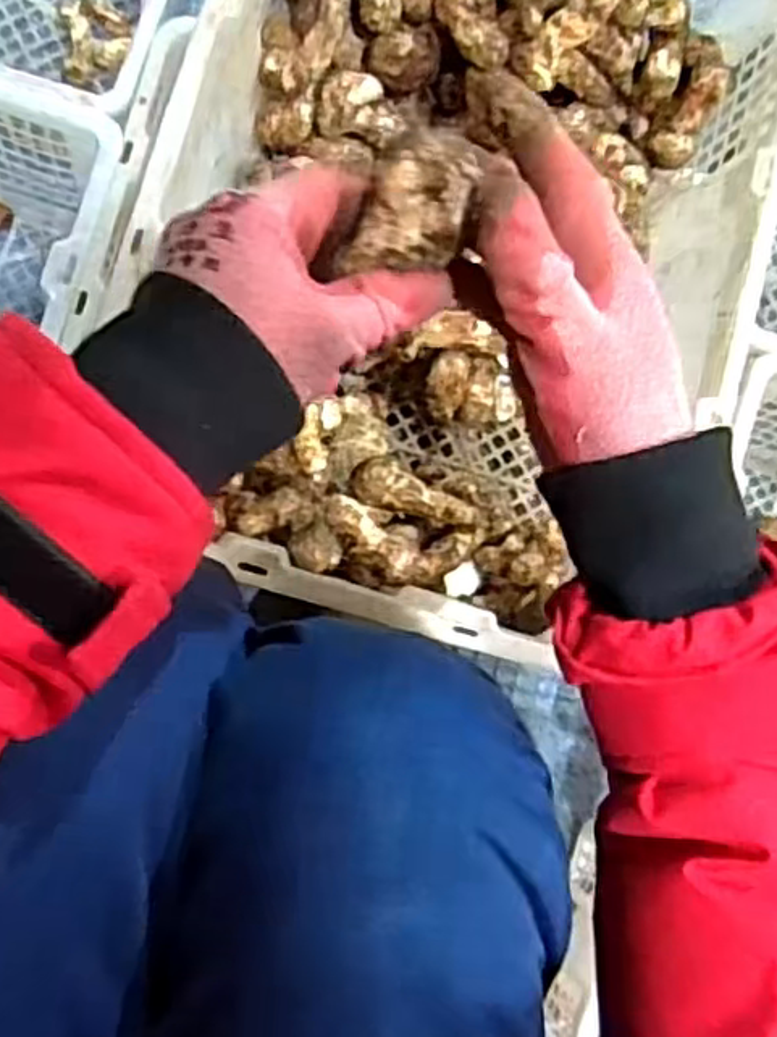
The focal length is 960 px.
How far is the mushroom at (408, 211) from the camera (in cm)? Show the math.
Endpoints: (437, 128), (375, 272)
Physical size ≈ 5.5 cm
Apparent size = √((437 - 375)² + (272 - 128)²) = 157 px
Depth = focal length · physical size / apparent size = 960 · 5.5 / 157 = 33.6 cm
